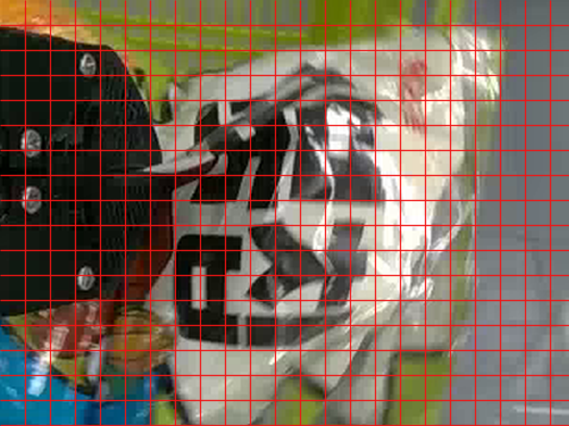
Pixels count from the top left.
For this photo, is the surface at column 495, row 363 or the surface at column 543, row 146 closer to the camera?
The surface at column 495, row 363.
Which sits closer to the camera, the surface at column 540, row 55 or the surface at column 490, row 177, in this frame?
The surface at column 490, row 177.
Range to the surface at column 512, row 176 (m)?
1.46 m.
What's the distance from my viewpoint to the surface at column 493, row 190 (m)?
1.44 m.
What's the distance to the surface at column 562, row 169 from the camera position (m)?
1.48 m.
